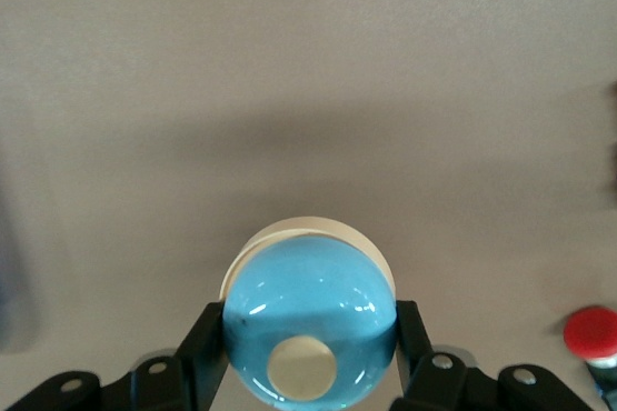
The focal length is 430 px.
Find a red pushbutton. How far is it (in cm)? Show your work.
Location: (597, 333)
Opposite edges: (597, 307), (597, 358)
Apparent size = 358 − 307 = 51 px
Real size ≈ 3.3 cm
Depth = focal length × real size / apparent size = 430 × 3.3 / 51 = 27.8 cm
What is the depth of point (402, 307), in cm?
14.7
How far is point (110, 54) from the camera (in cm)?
27.4
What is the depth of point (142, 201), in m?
0.297
